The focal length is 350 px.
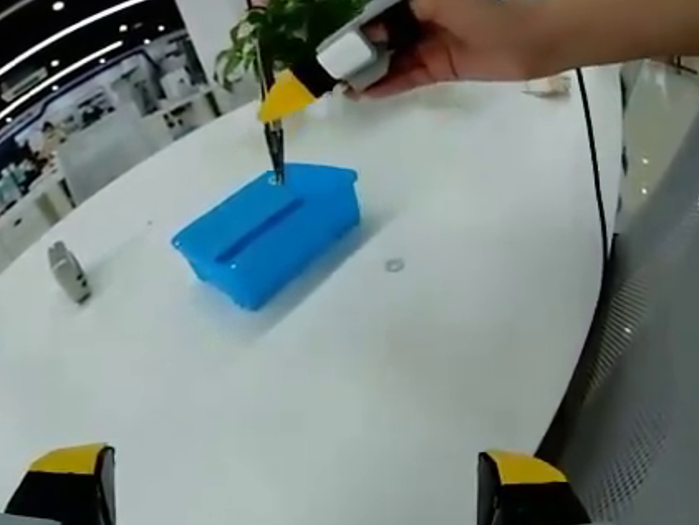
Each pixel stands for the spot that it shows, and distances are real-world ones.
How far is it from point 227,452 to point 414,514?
12.6 cm

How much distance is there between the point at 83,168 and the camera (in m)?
1.198

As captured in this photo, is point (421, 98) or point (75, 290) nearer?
point (75, 290)

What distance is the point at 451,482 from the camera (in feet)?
0.516

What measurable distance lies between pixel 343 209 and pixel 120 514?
1.091 feet

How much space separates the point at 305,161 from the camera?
0.536 metres

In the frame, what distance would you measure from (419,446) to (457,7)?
25.8cm

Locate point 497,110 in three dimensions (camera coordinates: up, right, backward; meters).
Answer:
(0.277, 0.279, -0.559)

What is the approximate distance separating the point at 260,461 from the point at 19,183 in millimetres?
5512

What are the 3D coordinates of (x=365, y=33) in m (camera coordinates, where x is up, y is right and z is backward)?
(0.140, 0.015, -0.181)

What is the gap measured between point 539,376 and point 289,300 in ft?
0.683

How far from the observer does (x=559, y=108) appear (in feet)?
1.730

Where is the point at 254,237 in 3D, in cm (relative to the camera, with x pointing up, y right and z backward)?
(2.9, -10.7, -38.4)

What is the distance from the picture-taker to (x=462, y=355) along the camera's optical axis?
220 mm

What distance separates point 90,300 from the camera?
0.381 metres

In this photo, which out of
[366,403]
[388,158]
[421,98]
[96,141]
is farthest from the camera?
[96,141]

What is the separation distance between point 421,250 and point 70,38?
5.639 meters

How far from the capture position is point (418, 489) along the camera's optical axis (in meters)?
0.159

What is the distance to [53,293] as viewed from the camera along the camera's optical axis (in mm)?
433

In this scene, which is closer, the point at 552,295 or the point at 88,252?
the point at 552,295

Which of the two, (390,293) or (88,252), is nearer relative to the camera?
(390,293)

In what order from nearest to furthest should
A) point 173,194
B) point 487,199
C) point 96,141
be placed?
point 487,199
point 173,194
point 96,141

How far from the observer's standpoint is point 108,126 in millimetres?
1282
